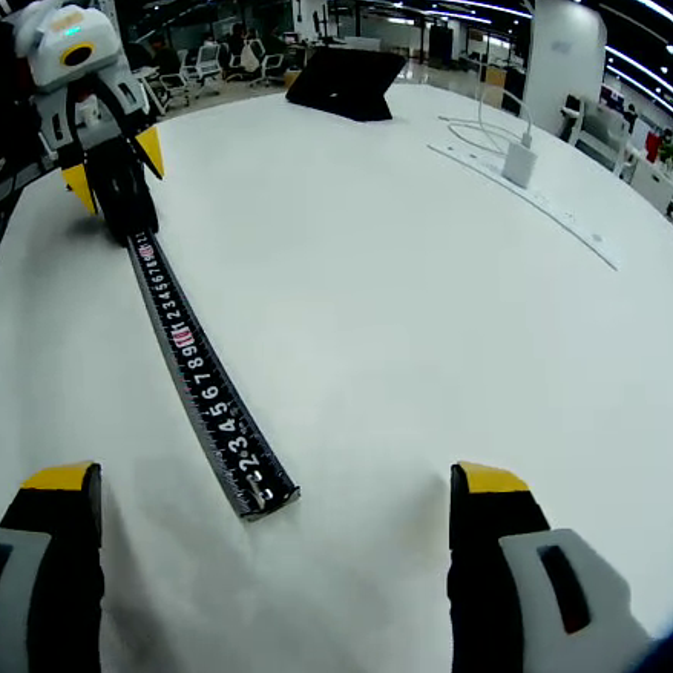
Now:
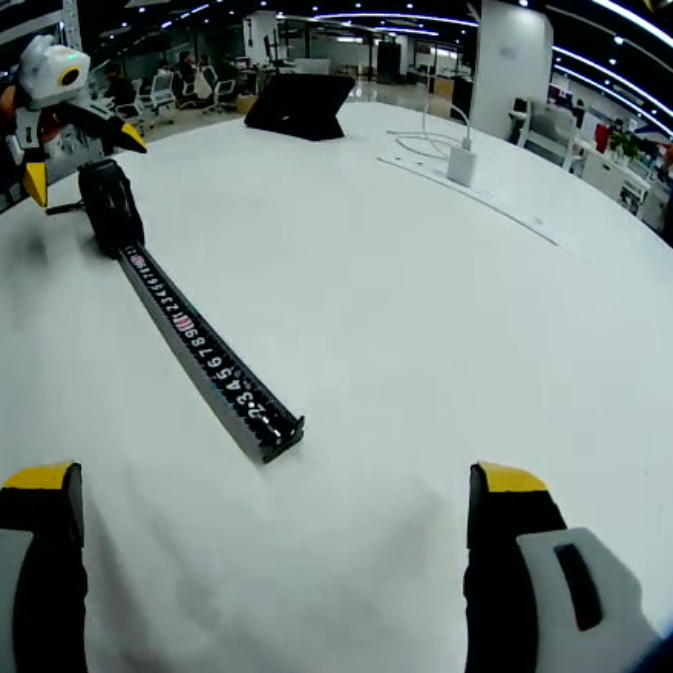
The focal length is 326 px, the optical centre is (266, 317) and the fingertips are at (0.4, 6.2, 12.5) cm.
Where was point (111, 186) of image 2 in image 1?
[117, 169]
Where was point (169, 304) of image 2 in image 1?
[171, 310]
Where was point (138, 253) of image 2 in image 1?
[148, 242]
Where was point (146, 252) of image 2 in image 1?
[156, 241]
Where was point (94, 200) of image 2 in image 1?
[100, 183]
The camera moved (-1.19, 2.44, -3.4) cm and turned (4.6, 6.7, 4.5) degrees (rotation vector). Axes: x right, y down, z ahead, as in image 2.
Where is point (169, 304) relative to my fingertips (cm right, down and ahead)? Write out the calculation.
Same point in image 1: (171, 310)
Lens distortion: small
With the camera's turn undone = (171, 310) rotated by (-4.6, -6.7, -4.5) degrees = (128, 346)
Shift in y = 346 − 304 = 42 px
Pixels from centre = 346 − 317 = 29 px
Depth = (focal length × move down − pixels from centre × move ahead) / shift = (326 × 2.44 − 29 × (-3.4)) / 42 = (795.44 − (-98.6)) / 42 = 894.04 / 42 = 21.3 cm
Right of the camera ≈ -6.5 cm
Down from the camera ≈ -0.9 cm
Offset = (right, down, depth) − fingertips = (-6.5, -0.9, 21.3) − (0.4, 6.2, 12.5) = (-6.9, -7.1, 8.8) cm
Between the fingers? no
